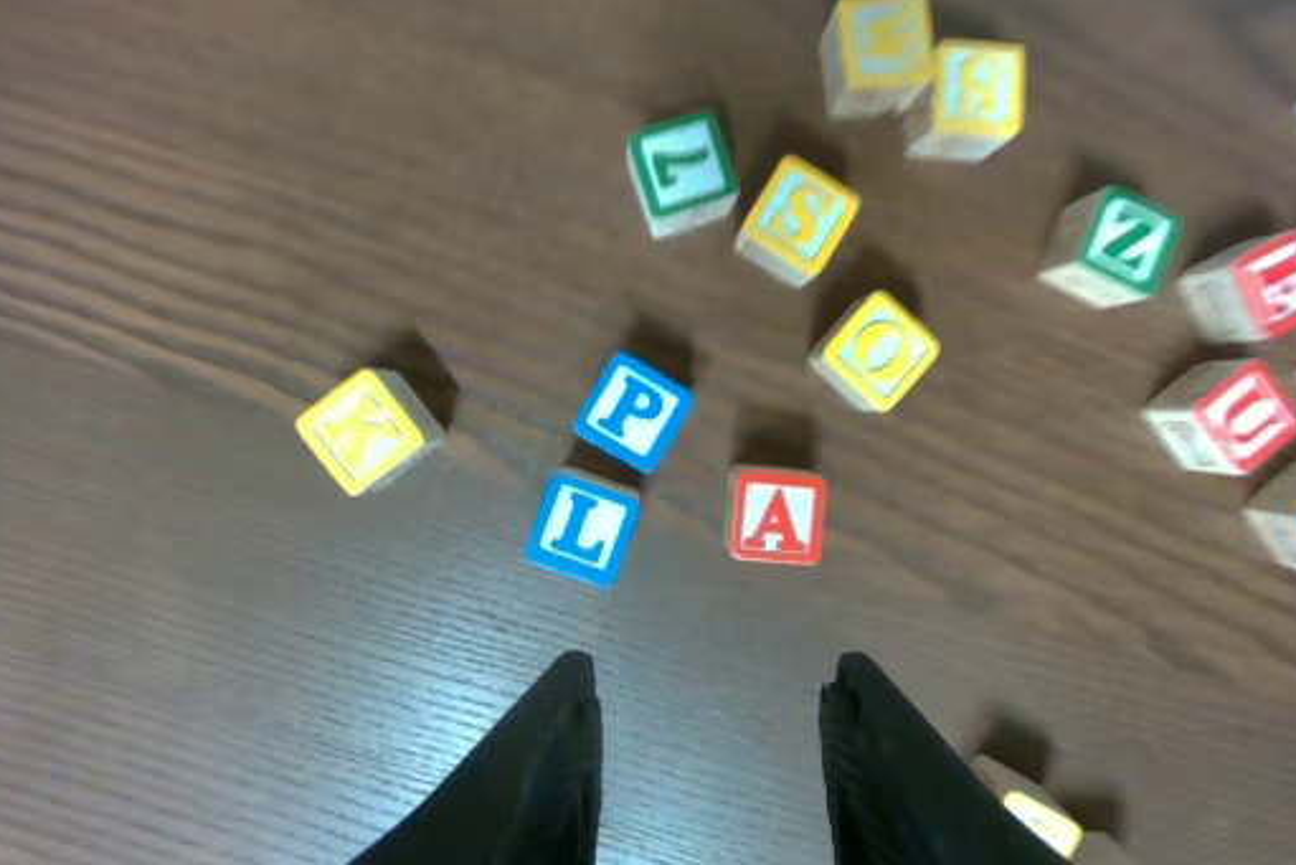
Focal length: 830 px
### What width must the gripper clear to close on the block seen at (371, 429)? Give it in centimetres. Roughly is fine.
4 centimetres.

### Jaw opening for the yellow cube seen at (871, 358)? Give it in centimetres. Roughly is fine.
3 centimetres.

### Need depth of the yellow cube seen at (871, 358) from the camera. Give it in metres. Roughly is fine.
0.27 metres.

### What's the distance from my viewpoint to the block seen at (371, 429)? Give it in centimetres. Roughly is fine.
26 centimetres.

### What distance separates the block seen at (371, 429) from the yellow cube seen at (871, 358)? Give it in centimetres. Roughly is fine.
16 centimetres.

